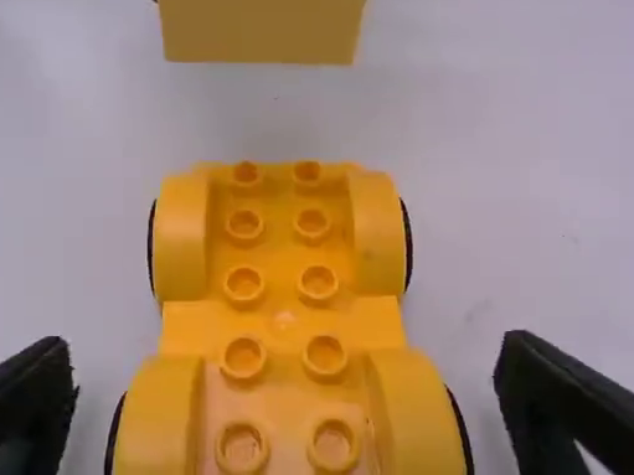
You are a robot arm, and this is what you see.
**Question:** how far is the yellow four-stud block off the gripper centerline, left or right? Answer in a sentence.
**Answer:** The lateral shift required before the jaws line up with the yellow four-stud block is 0.4 cm left.

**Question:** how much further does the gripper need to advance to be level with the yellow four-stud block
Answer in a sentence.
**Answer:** For the fingertips to be even with the yellow four-stud block, the arm must advance 0.9 cm.

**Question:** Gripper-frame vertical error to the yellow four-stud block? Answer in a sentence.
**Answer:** To bring the jaws onto the yellow four-stud block vertically in the wrist view, the gripper should travel 6.5 cm up.

